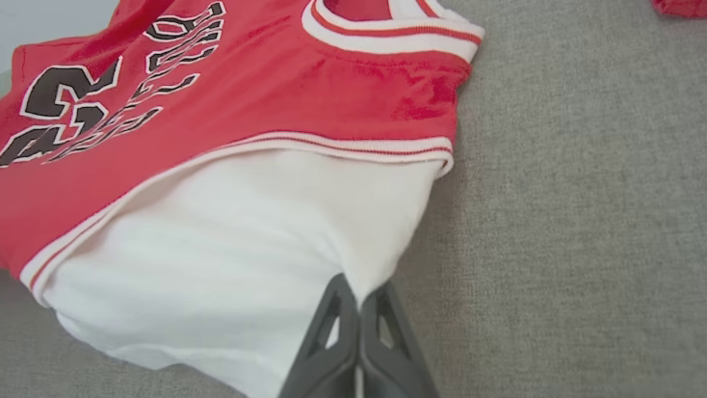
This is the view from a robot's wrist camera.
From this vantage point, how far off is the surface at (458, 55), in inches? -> 8
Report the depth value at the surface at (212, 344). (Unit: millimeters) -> 142
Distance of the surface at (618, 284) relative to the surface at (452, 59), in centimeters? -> 11
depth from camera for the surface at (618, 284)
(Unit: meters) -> 0.13
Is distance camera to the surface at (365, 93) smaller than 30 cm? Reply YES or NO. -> YES
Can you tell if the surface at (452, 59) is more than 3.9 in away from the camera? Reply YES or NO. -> YES
